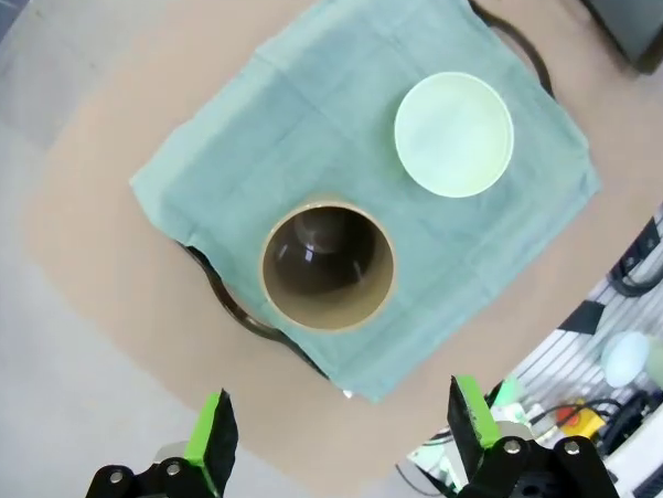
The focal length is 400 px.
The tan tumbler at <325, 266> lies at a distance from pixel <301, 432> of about 0.232 meters.
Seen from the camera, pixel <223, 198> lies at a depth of 0.391 meters.
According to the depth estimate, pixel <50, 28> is 1.072 meters from the camera.
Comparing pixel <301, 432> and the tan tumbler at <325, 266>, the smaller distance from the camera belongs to the tan tumbler at <325, 266>.
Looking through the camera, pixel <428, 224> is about 0.406 meters away.
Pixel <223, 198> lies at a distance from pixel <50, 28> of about 1.406 meters.
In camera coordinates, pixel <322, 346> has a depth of 0.428 meters.
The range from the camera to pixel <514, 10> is 0.360 meters.
